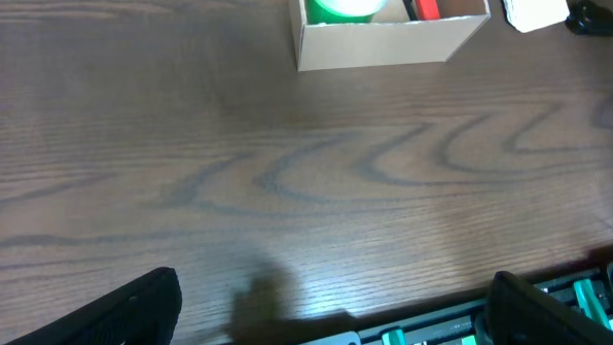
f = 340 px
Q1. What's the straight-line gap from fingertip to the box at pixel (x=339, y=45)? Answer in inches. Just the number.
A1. 11.6

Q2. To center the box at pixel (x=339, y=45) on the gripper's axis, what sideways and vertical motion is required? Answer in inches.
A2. right 0.3, then up 1.4

